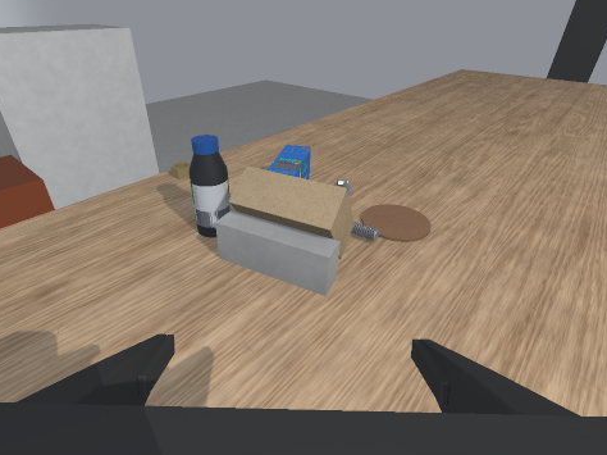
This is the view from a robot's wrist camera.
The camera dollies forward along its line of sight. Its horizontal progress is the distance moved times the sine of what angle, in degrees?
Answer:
57
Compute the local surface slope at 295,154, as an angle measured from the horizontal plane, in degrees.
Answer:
0
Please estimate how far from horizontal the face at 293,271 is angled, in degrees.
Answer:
90
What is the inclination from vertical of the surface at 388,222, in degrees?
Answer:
90
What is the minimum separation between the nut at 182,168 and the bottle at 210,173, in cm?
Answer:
14.7
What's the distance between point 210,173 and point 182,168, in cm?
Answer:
20.6
